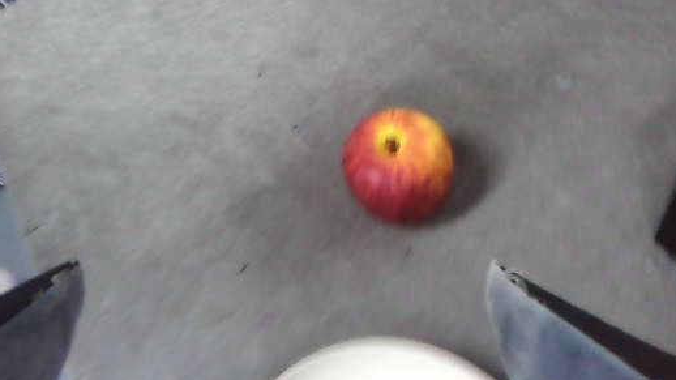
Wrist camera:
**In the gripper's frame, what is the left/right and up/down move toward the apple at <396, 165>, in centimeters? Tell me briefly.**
It's 6.1 cm to the right and 6.0 cm down.

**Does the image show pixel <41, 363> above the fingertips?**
No.

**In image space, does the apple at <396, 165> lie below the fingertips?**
No.

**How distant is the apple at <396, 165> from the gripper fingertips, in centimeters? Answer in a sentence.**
Measured from the fingertips, the apple at <396, 165> is 23.9 cm away.

